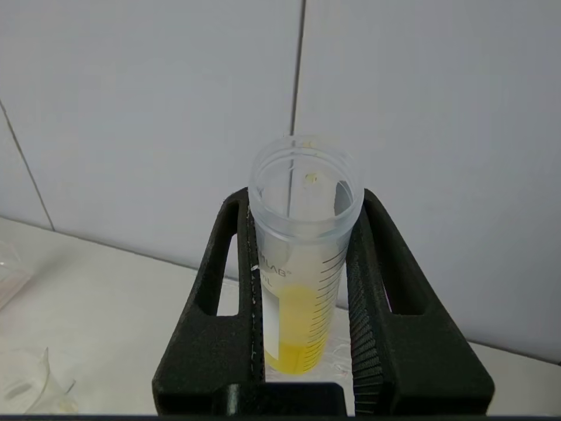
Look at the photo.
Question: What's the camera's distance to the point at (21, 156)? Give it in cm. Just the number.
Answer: 54.8

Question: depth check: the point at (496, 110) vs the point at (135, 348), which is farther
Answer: point at (135, 348)

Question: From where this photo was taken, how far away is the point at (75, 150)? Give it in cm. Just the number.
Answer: 51.2

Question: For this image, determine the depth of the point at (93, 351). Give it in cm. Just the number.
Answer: 46.9

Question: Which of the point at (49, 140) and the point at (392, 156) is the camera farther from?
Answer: point at (49, 140)

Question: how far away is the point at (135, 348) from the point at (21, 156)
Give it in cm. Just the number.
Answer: 33.1

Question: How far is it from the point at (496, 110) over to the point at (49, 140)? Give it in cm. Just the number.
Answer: 53.9

